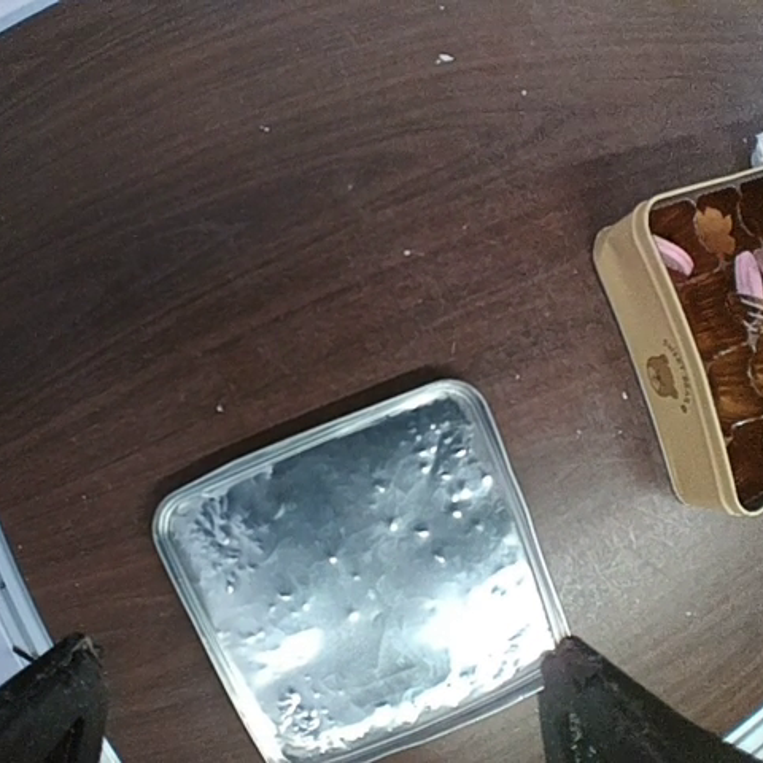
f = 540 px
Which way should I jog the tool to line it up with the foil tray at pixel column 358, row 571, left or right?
That's right.

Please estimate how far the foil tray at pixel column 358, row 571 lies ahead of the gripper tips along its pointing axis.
About 146 millimetres.

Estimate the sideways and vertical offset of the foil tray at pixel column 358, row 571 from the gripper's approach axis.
You'd move 19 millimetres right and 108 millimetres down.

